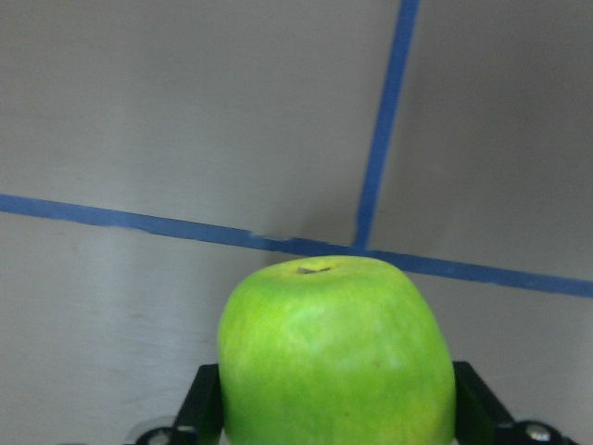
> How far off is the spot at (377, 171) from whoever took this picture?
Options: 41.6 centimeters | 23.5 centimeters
23.5 centimeters
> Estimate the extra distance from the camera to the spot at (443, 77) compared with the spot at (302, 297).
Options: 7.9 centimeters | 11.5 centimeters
7.9 centimeters
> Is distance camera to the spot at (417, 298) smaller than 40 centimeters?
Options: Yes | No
Yes
